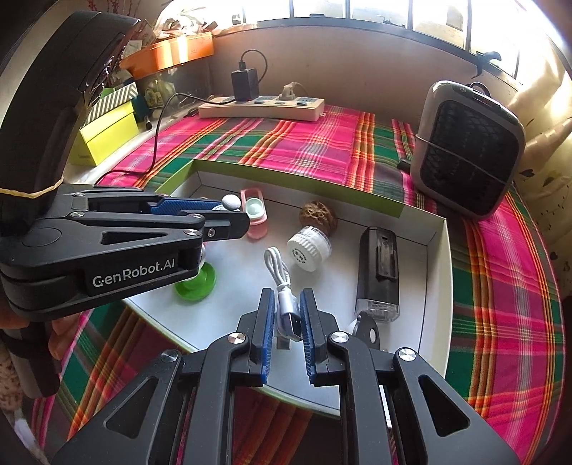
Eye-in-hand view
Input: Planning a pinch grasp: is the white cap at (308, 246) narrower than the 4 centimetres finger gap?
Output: Yes
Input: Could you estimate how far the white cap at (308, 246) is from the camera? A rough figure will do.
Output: That's 14 centimetres.
